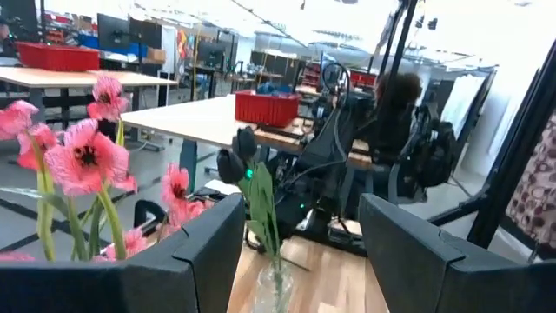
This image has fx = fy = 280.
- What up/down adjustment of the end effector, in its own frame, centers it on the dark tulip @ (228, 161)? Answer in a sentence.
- It's 2.8 inches down.
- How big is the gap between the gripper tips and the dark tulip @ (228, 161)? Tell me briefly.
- My estimate: 10.3 inches.
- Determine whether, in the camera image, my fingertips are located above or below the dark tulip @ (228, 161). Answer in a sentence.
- In the camera image, the fingertips are below the dark tulip @ (228, 161).
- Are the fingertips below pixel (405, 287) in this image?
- No.
